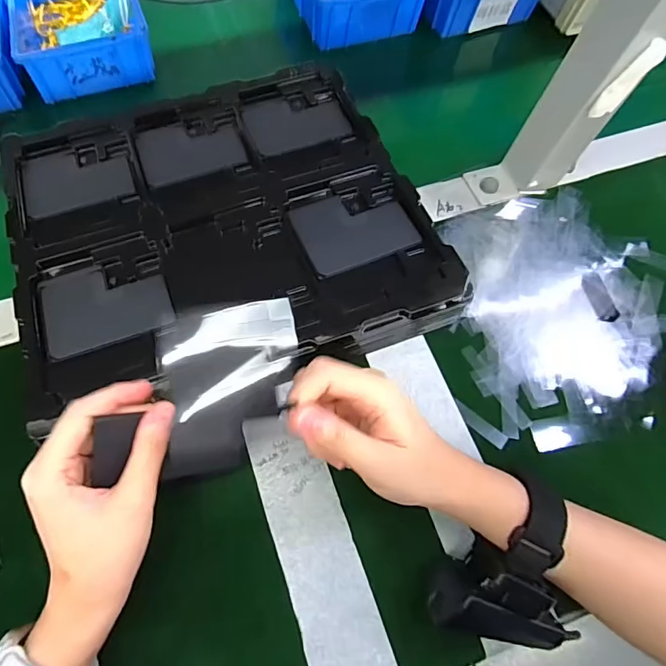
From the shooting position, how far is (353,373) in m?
0.261

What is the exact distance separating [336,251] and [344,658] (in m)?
0.269

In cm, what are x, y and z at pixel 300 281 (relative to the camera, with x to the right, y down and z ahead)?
(-2.6, -4.1, 35.2)

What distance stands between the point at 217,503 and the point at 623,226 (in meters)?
0.478

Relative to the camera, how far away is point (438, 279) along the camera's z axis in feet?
1.179

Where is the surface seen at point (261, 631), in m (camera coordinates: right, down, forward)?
(-0.047, 0.186, 0.308)

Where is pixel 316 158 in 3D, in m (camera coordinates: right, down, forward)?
(-0.015, -0.154, 0.398)

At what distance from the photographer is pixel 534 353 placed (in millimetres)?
400

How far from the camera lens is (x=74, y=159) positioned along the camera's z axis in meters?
0.377

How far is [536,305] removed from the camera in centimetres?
41.6

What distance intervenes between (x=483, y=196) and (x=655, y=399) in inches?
8.51

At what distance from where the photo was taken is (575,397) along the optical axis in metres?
0.389

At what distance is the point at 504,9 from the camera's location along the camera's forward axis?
0.552 meters

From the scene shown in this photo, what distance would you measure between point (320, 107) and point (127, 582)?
402 millimetres

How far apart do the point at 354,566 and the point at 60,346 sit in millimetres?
249

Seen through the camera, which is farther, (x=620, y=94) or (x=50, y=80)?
(x=50, y=80)

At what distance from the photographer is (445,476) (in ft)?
0.911

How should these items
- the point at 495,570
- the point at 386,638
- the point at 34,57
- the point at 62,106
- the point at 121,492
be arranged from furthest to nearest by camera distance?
1. the point at 62,106
2. the point at 34,57
3. the point at 386,638
4. the point at 495,570
5. the point at 121,492

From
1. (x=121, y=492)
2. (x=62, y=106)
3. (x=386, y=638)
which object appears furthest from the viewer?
(x=62, y=106)

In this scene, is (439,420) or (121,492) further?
(439,420)

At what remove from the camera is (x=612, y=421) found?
38.7 centimetres

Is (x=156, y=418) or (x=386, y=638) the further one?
(x=386, y=638)

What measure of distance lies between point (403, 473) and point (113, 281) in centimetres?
24.2
